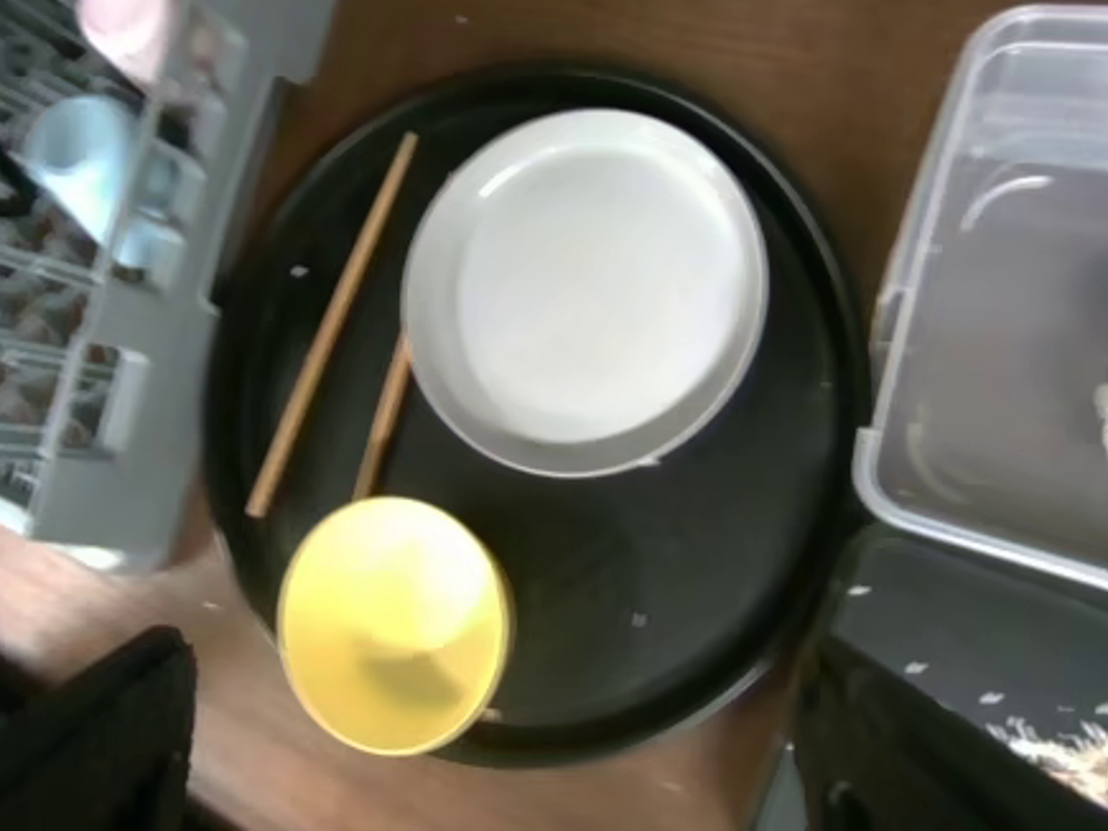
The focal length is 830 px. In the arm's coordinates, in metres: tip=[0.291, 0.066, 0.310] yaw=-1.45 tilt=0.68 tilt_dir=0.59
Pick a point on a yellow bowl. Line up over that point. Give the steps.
Yellow bowl: at (396, 605)
Spot straight below the gripper: (723, 552)
Gap right in the image ~ -0.169 m
Gap up in the image ~ -0.032 m
Image right, in the arm's axes = (cos(yaw), sin(yaw)) = (cos(-1.45), sin(-1.45)) = (0.121, -0.993)
Image up, in the arm's axes = (-sin(yaw), cos(yaw)) = (0.993, 0.121)
Move = gap right * image right + gap up * image up = -0.169 * (0.121, -0.993) + (-0.032) * (0.993, 0.121) = (-0.052, 0.164) m
Goal = tip + move = (0.291, 0.066) + (-0.052, 0.164) = (0.239, 0.230) m
Length of the move = sqrt((-0.052)**2 + 0.164**2) = 0.172 m
Already lined up (within 0.02 m)? 0.172 >= 0.02, so no
